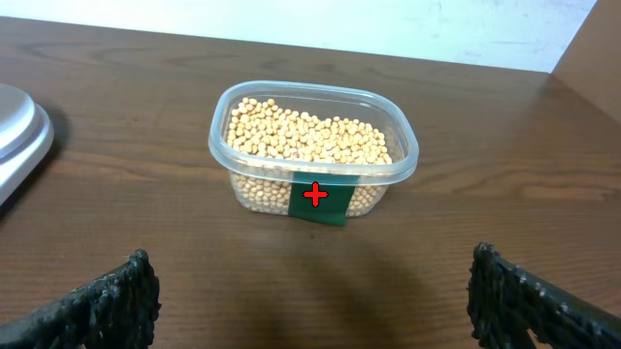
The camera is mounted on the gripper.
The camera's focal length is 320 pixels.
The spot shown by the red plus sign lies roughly 14.2 cm from the fingertips.
